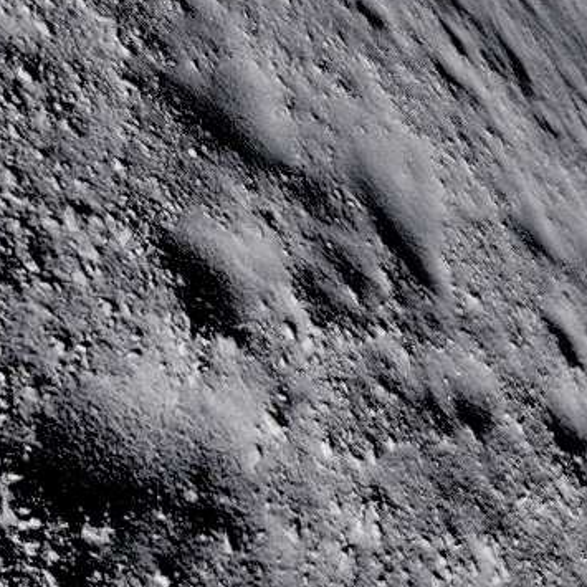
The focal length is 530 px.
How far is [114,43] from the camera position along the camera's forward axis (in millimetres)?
2950

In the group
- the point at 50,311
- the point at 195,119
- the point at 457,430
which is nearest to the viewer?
the point at 50,311

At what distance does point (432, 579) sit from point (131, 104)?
3155 millimetres

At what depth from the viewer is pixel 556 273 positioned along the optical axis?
5.92 meters

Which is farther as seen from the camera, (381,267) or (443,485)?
(381,267)

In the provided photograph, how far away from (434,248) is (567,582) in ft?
8.30

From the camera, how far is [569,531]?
427 cm

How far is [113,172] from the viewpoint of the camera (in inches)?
105

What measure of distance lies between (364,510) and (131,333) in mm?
1596

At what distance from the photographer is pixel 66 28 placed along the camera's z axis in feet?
9.06

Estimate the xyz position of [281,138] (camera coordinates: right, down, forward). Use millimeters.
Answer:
(-84, -1130, 3679)

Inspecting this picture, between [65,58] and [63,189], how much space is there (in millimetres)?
808

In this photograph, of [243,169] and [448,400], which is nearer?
[243,169]

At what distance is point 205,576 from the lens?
93.3 inches

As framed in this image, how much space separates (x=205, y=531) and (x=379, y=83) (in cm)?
413

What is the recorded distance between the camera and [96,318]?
7.83ft

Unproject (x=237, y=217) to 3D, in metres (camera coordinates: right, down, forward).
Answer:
(-0.34, -0.47, 3.14)

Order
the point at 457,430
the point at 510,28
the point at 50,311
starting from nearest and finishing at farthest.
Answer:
the point at 50,311
the point at 457,430
the point at 510,28

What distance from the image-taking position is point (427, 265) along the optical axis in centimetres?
432

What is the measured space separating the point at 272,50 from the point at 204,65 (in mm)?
816

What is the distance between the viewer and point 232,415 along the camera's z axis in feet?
8.83

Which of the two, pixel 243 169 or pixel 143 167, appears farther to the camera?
pixel 243 169

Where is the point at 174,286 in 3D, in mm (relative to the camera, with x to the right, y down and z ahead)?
(-602, -51, 2701)
